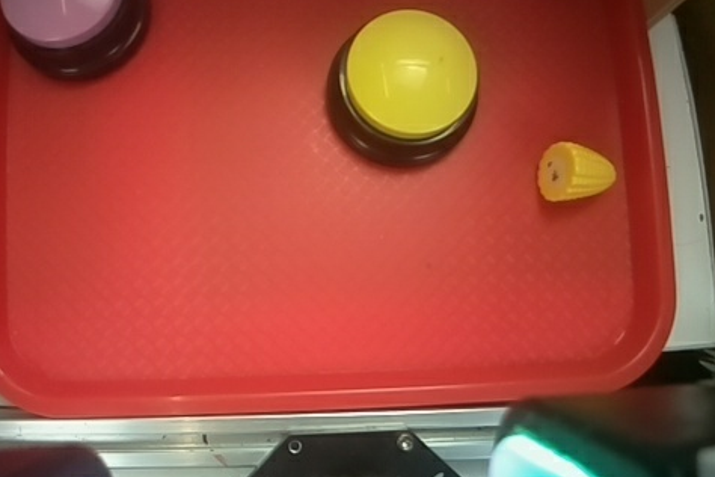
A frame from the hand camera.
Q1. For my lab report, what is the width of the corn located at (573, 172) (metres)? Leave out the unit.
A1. 0.044

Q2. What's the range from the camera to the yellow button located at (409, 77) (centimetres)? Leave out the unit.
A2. 25.4

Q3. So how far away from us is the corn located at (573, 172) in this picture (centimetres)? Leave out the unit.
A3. 27.1

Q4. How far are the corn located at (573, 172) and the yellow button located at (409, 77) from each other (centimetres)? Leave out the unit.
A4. 10.6

